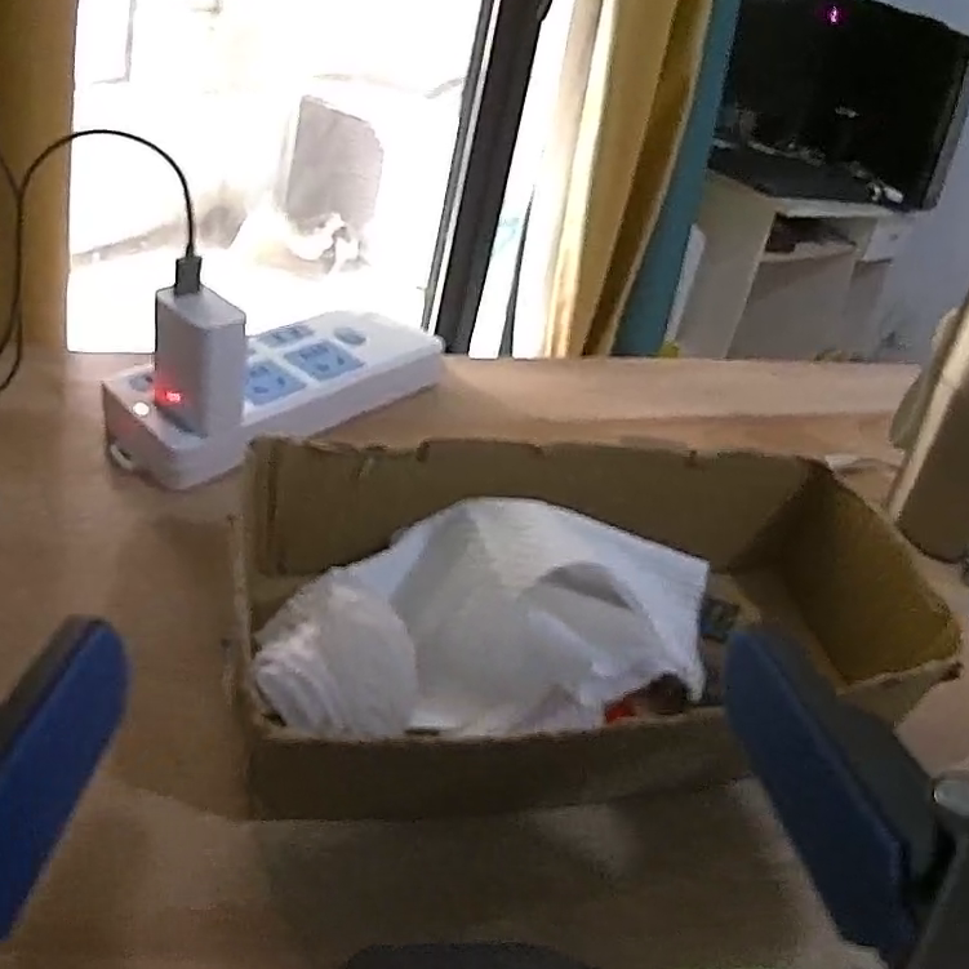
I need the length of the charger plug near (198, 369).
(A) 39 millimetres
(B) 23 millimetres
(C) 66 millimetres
C
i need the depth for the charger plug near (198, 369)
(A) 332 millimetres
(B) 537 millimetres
A
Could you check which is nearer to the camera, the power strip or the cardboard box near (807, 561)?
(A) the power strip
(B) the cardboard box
B
